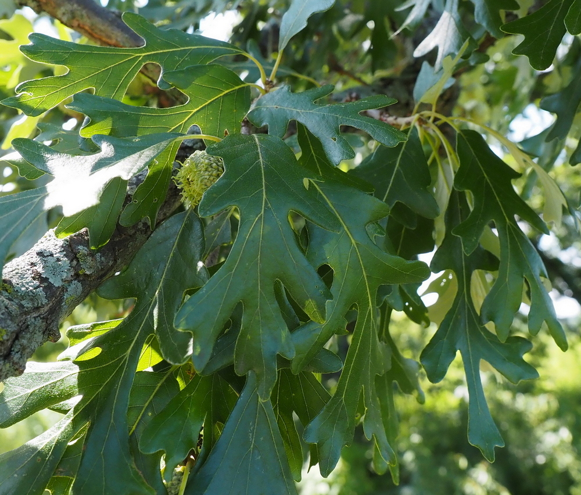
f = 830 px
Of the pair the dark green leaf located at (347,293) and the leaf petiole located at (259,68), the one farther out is the leaf petiole.
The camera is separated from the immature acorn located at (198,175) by 0.384 m.
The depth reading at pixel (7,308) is 0.324 m.
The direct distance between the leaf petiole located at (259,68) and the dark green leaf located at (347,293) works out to 0.153 m.
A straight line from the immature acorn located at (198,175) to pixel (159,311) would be 0.067 m long.
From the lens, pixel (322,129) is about 0.369 m away.
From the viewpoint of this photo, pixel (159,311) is 0.360 m away.
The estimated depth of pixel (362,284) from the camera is 0.368 m.
